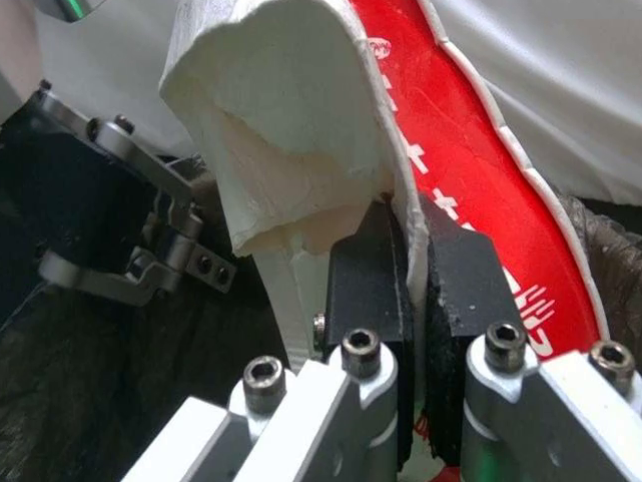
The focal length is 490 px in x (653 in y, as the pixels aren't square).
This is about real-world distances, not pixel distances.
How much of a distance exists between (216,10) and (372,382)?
0.276 ft

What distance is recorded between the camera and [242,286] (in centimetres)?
26.2

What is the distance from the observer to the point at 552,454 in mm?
75

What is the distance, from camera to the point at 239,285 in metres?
0.26

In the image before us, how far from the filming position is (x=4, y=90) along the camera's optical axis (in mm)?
172

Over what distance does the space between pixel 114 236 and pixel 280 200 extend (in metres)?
0.10

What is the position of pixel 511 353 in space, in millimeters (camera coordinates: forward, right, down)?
(86, 35, 15)

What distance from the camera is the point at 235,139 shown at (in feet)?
0.47

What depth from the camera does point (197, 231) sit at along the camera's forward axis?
0.773 feet

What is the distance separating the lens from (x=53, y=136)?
186 millimetres

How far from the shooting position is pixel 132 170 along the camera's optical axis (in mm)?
203

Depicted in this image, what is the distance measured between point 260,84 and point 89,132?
95mm

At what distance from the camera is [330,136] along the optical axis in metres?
0.13

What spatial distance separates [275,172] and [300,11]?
3.7 centimetres

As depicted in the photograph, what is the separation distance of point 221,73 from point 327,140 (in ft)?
0.10

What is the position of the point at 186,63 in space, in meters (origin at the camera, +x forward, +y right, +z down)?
(0.136, -0.037, -0.037)

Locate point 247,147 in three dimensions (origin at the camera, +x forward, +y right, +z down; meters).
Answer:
(0.142, -0.021, -0.020)

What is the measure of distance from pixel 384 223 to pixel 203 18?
0.06 metres
